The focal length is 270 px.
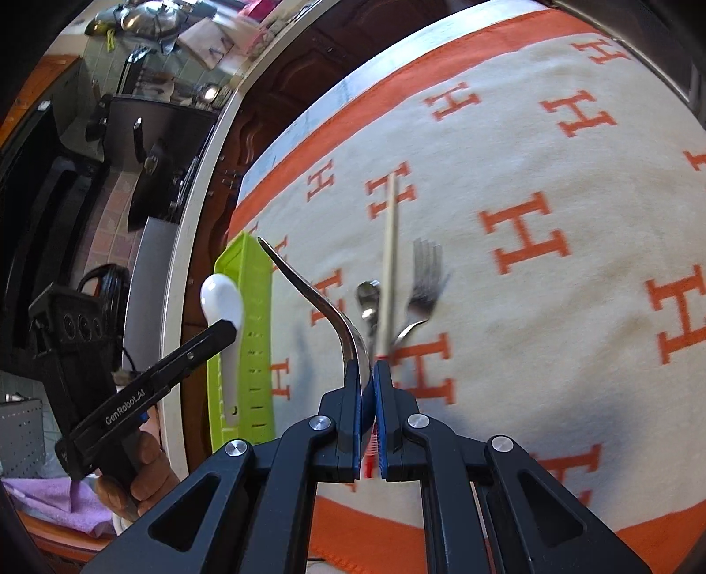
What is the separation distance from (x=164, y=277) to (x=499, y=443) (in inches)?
25.44

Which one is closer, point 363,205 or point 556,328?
point 556,328

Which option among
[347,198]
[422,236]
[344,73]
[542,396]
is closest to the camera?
[542,396]

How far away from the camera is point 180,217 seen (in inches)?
21.61

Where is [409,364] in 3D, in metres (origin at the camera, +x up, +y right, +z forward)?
(-0.041, 0.030, 0.177)

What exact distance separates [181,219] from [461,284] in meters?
0.65

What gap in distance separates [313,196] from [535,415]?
11.70 inches

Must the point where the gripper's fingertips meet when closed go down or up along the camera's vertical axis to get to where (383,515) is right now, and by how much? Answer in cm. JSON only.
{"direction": "down", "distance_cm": 12.7}

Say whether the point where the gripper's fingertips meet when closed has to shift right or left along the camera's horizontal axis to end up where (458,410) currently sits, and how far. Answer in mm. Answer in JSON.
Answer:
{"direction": "right", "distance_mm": 55}

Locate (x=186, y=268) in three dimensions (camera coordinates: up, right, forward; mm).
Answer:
(73, -374, 479)

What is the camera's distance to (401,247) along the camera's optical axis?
0.648ft

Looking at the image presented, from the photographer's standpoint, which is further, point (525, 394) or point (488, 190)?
point (488, 190)

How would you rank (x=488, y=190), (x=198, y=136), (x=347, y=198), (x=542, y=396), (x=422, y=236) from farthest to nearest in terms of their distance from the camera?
(x=198, y=136) > (x=347, y=198) > (x=422, y=236) > (x=488, y=190) > (x=542, y=396)

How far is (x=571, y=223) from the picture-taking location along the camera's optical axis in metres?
0.12

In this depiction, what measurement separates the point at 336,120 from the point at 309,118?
110 mm

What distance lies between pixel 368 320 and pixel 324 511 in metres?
0.19

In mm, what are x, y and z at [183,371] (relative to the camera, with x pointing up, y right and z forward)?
(-45, -120, 146)

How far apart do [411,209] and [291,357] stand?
0.18 m

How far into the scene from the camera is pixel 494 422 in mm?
131

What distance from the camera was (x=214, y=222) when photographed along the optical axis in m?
0.56

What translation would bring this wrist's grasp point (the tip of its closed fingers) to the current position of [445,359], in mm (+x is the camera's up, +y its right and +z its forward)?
(2, 48, 31)

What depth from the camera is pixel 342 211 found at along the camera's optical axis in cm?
25.2

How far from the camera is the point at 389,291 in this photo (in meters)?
0.19

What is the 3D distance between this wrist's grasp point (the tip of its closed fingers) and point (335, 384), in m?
0.10

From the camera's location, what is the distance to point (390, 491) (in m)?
0.17

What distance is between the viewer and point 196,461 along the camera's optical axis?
40.5 cm

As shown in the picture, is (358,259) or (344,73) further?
(344,73)
